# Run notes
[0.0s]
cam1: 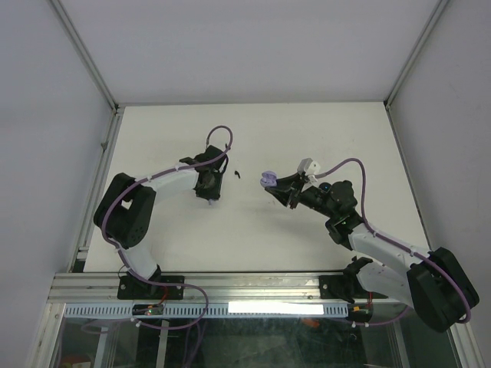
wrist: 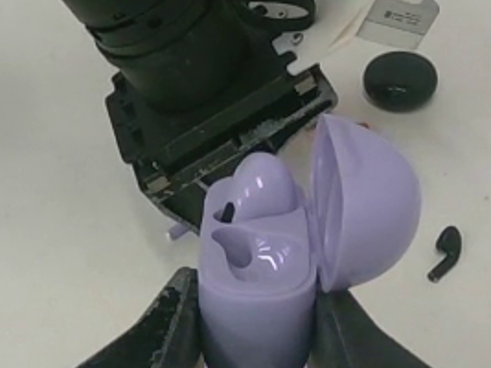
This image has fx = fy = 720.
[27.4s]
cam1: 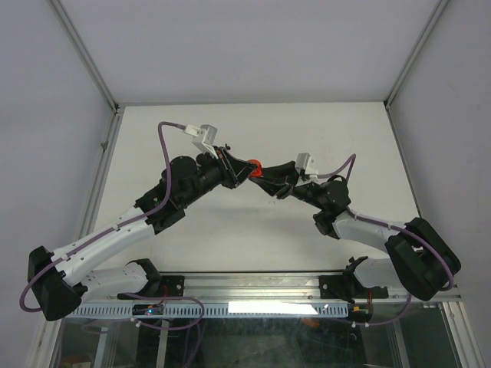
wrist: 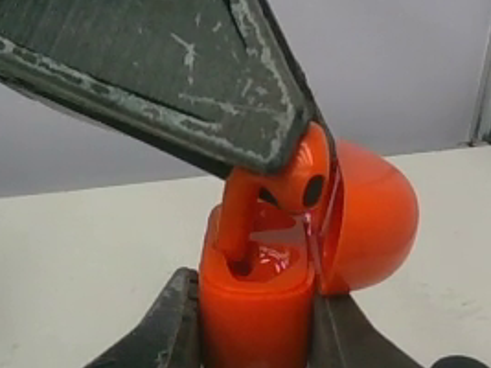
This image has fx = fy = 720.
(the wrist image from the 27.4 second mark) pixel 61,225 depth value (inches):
25.9
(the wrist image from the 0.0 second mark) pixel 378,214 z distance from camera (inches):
4.5
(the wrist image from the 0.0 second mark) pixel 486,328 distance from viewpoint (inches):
13.9
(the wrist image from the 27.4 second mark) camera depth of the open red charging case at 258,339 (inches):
4.7
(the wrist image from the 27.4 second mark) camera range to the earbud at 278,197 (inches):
4.7
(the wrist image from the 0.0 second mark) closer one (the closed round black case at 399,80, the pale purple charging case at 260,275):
pale purple charging case
